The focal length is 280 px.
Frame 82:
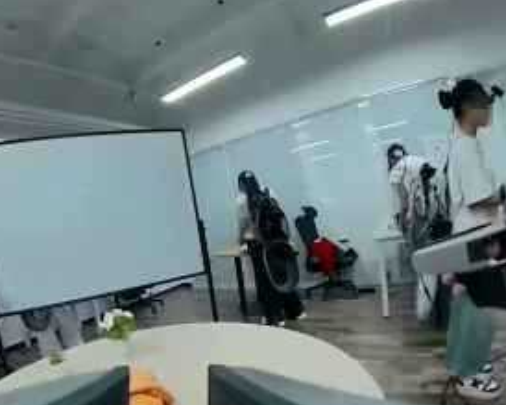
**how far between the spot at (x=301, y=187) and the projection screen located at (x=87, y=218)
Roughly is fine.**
10 ft.

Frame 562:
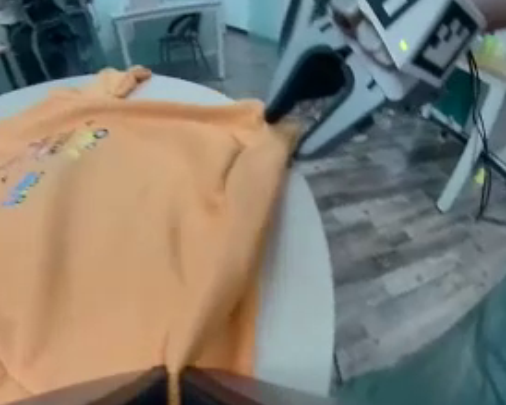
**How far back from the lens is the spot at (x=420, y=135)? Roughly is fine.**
7 ft.

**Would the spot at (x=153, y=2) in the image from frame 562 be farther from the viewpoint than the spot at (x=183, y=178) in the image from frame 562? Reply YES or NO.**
YES.

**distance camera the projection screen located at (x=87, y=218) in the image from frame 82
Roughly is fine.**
4 ft.

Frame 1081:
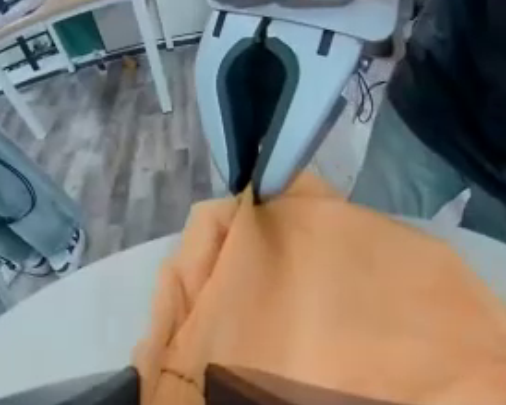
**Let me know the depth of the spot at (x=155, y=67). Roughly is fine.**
4 ft.

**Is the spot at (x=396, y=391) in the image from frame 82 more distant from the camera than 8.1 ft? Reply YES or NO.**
NO.

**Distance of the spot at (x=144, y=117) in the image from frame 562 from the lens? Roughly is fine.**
1 ft.

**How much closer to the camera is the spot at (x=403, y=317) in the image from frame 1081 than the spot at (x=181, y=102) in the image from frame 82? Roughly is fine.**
15 ft.

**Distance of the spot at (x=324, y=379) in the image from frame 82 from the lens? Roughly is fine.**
2 ft.

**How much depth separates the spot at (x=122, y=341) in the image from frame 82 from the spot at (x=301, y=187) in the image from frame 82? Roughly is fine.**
10 ft.

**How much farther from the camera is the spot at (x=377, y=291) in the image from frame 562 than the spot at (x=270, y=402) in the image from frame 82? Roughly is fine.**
3 ft.

